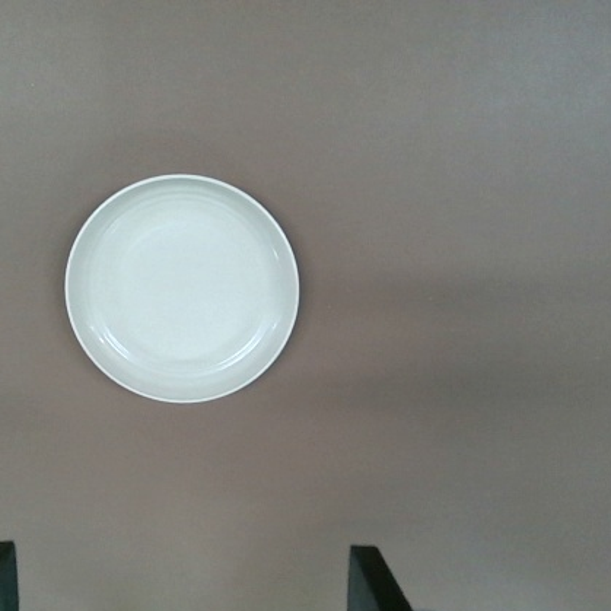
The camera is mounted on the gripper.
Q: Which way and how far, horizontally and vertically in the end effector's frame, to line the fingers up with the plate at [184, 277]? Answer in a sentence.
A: Go 0.022 metres to the left and 0.086 metres up.
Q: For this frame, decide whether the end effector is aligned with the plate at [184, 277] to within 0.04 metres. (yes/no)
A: No
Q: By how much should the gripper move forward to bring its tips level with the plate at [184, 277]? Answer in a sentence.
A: That'd be 0.344 metres.
